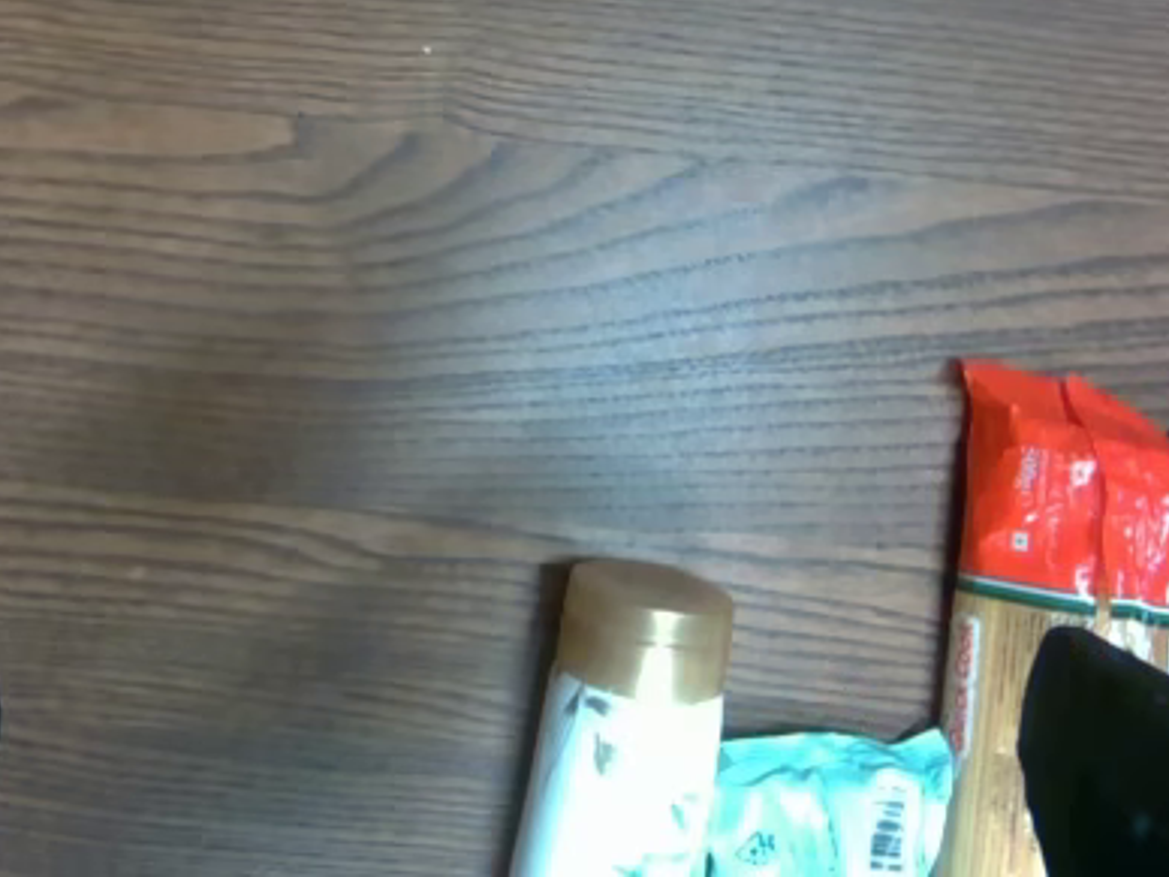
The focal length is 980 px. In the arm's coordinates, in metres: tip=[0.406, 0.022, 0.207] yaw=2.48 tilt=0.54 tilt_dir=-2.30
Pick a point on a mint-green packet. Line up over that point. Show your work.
Mint-green packet: at (830, 800)
Going straight down, the gripper lands at: (460, 500)
Offset right in the image ≈ 0.108 m
Offset up in the image ≈ -0.083 m
Image right, in the arm's axes = (cos(yaw), sin(yaw)) = (cos(2.48), sin(2.48)) = (-0.789, 0.614)
Image up, in the arm's axes = (-sin(yaw), cos(yaw)) = (-0.614, -0.789)
Move = offset right × image right + offset up × image up = 0.108 × (-0.789, 0.614) + (-0.083) × (-0.614, -0.789) = (-0.034, 0.132) m
Goal = tip + move = (0.406, 0.022) + (-0.034, 0.132) = (0.372, 0.154) m
Length of the move = √((-0.034)² + 0.132²) = 0.136 m
Already lined up (within 0.02 m)? 0.136 ≥ 0.02, so no
